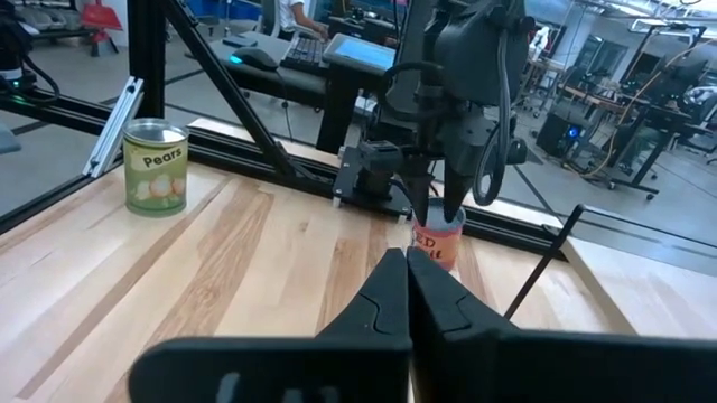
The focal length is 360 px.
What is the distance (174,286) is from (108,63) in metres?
3.895

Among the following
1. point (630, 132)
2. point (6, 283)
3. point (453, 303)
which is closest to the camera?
point (453, 303)

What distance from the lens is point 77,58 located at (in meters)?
3.216

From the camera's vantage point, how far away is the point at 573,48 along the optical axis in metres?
4.352

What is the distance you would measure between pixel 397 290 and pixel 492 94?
0.260 m

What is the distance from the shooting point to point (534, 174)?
380.1 cm

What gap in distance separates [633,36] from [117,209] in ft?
16.936

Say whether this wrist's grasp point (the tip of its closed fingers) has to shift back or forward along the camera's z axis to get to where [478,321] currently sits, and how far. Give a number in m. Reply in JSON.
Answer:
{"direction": "back", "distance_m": 0.046}

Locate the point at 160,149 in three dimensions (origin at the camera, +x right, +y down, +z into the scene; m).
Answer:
(-0.225, -0.059, 0.404)

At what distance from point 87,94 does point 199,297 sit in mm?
3051

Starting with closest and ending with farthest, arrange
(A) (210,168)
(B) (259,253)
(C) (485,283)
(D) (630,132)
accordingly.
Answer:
(B) (259,253) → (C) (485,283) → (A) (210,168) → (D) (630,132)

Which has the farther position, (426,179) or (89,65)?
(89,65)

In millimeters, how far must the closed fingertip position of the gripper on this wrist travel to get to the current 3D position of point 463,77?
220

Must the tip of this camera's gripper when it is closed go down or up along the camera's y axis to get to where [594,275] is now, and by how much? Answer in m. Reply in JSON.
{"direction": "down", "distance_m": 0.041}

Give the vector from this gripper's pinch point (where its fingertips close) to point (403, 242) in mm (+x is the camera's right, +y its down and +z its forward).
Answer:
(51, 41, 430)

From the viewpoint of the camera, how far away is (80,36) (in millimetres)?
3488

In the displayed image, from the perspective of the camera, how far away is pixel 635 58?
3.971 meters

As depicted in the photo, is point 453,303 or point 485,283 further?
point 485,283

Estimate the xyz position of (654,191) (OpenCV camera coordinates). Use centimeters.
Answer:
(353.2, -12.6, 433.8)

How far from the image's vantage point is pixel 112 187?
1.535 ft

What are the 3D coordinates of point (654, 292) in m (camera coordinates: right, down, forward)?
(0.237, 0.073, 0.291)

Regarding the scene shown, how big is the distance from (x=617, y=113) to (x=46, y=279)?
5.064 meters

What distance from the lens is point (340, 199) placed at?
0.576m

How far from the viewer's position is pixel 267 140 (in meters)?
0.553

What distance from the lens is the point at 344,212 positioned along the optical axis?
1.864 ft

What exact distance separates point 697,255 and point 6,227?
70.6 centimetres

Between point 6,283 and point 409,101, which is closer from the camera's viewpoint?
point 6,283
